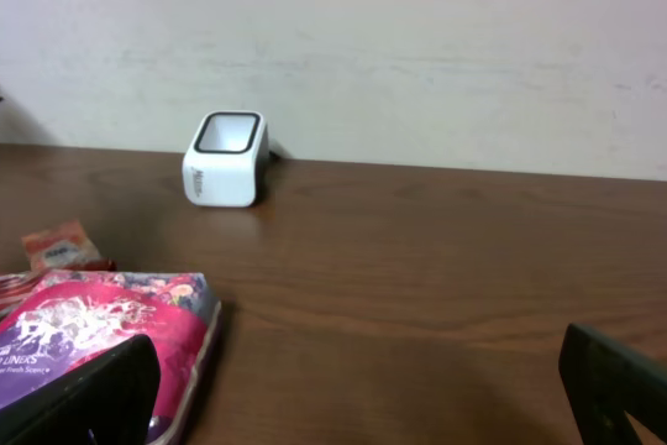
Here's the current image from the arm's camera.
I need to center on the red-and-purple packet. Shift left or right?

left

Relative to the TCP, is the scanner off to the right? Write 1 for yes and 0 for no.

0

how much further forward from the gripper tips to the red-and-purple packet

119 mm

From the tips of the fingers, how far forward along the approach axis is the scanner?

384 mm

